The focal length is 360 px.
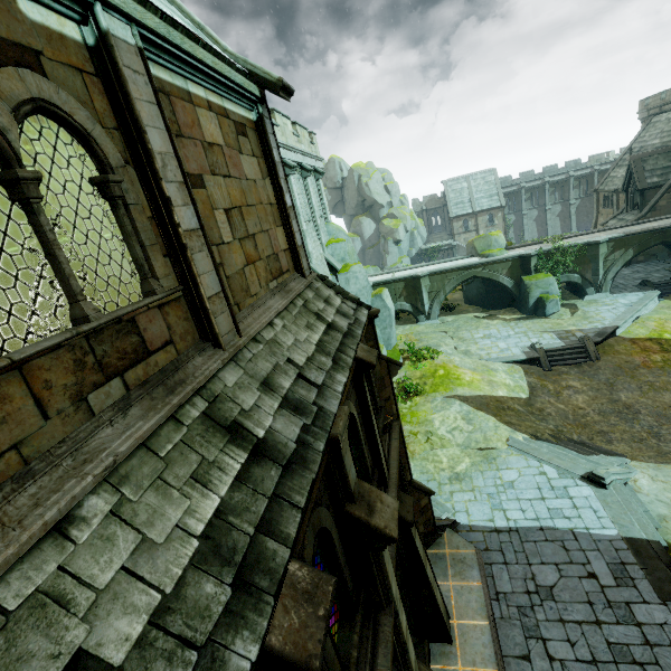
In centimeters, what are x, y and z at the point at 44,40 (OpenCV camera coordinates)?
(-258, -261, 317)

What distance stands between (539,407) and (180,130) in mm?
21589

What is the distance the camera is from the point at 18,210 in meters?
2.93

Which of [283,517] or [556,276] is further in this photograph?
[556,276]

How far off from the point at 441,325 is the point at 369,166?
40.7 meters

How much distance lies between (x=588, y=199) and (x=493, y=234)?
39798mm

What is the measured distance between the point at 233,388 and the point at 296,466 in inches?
48.1

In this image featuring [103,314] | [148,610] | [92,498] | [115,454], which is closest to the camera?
[148,610]

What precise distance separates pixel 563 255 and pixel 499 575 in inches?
1076

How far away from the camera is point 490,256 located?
3261cm

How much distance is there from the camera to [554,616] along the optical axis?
10285 mm

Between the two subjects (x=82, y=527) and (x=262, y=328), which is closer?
(x=82, y=527)

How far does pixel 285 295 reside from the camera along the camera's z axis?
7276 millimetres

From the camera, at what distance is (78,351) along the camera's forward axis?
3.05 metres

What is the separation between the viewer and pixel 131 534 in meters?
2.68

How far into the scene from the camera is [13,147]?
9.08ft

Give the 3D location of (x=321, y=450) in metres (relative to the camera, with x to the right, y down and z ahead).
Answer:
(-0.17, 1.44, 4.52)

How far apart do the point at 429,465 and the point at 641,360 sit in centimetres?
1627

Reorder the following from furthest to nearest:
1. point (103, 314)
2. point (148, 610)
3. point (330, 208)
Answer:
point (330, 208)
point (103, 314)
point (148, 610)

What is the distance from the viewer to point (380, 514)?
5529mm

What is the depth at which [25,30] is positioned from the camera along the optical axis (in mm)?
3012

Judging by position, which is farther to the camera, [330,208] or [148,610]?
[330,208]

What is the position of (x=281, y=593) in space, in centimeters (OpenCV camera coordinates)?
(-45, 214, 300)
